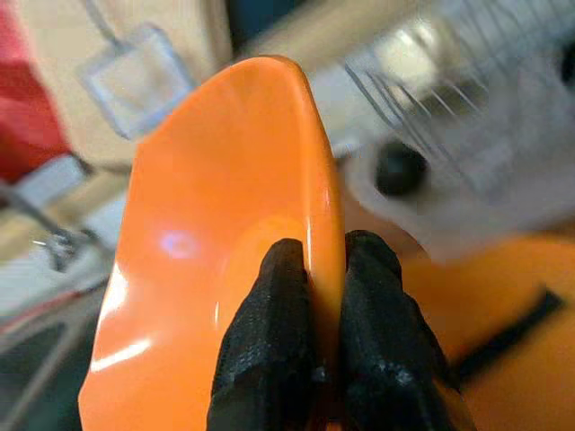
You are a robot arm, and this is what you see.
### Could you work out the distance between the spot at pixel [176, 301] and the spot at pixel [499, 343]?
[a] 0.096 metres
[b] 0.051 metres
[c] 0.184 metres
c

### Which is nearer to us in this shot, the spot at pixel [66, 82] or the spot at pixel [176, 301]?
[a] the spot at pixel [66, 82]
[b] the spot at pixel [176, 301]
b

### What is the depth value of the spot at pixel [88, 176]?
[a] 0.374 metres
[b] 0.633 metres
b

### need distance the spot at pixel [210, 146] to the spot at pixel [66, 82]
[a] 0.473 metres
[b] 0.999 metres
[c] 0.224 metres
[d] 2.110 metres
a

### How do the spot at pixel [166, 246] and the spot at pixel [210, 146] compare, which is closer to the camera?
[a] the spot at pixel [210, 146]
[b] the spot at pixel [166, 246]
a

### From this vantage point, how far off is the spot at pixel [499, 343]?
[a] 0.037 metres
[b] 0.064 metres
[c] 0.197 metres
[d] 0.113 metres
c

